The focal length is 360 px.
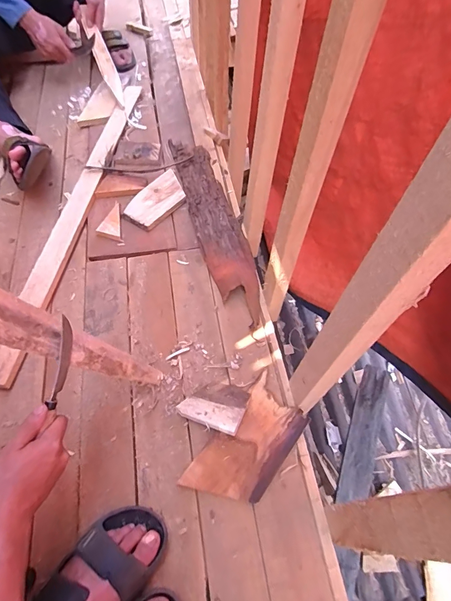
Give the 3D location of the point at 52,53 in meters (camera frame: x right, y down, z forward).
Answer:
(-0.514, -0.735, 1.058)

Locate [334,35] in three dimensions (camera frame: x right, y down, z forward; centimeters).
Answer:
(10.3, -24.9, 33.6)

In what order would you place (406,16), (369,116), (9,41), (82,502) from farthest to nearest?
(9,41) → (369,116) → (406,16) → (82,502)

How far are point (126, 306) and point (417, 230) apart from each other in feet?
1.885

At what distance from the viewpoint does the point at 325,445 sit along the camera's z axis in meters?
1.124

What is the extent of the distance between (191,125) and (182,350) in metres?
0.694

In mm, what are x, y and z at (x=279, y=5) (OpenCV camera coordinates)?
(72, -393, 475)

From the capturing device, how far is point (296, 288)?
1.271 m

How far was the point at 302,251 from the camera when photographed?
122.4 centimetres

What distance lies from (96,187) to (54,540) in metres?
0.710

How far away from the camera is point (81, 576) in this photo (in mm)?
458

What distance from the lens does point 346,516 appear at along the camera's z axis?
46.0cm

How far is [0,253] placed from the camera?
0.762 meters

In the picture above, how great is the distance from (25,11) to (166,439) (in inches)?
47.78

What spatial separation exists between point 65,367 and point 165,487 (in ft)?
0.856

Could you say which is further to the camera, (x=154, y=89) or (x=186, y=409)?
(x=154, y=89)

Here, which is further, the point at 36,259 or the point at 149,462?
the point at 36,259

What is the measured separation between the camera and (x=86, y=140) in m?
0.985

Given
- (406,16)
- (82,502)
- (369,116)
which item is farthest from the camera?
(369,116)

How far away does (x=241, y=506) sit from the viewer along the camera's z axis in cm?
54.5

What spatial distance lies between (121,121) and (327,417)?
110.1 cm

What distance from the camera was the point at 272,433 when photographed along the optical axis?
0.599m

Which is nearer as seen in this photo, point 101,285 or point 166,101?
point 101,285
